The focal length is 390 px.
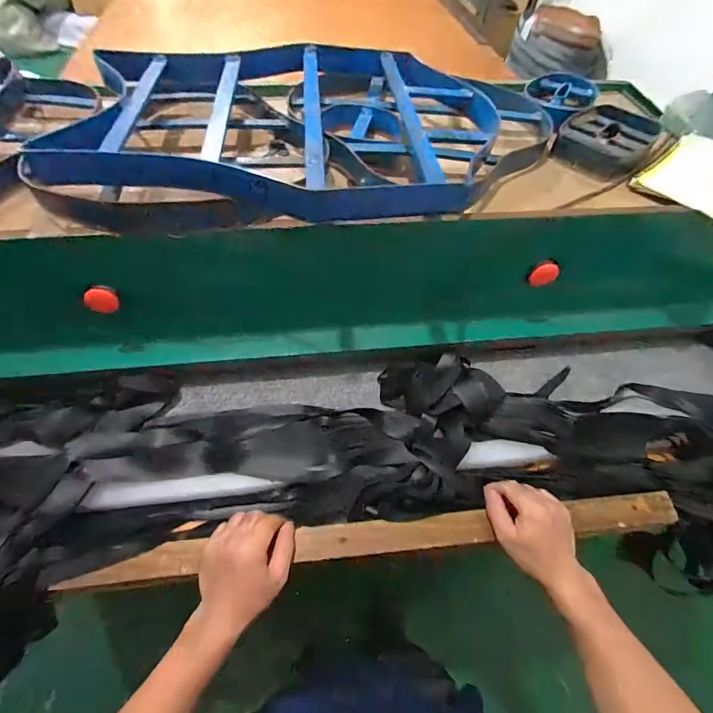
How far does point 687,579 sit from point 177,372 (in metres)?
0.858

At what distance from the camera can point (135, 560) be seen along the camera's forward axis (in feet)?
1.402

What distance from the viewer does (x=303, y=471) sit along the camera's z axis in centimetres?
51.5

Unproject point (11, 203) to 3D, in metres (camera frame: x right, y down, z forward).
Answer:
(-0.418, -0.182, 0.471)

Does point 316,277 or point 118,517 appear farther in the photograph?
point 316,277

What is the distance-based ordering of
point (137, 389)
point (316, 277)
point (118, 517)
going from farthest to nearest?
point (316, 277) > point (137, 389) > point (118, 517)

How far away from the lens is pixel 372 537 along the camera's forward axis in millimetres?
469

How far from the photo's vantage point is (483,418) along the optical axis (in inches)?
21.95

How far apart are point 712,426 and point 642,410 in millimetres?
94

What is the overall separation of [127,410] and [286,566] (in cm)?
31.3

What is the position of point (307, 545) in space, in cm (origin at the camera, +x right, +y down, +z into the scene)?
(-6.0, 22.9, 45.0)

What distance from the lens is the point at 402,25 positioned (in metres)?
1.749

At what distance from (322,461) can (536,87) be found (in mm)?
703

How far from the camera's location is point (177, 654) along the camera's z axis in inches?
14.15

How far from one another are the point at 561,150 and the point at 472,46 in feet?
4.830

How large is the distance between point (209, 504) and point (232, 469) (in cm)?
5.2

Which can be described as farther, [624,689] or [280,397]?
[280,397]

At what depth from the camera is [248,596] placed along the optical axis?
15.26 inches

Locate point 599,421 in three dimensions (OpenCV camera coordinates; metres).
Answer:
(0.355, 0.100, 0.581)

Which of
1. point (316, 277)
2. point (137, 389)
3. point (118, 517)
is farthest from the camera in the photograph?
point (316, 277)

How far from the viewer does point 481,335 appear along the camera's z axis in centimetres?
63.8

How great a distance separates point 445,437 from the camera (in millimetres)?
523
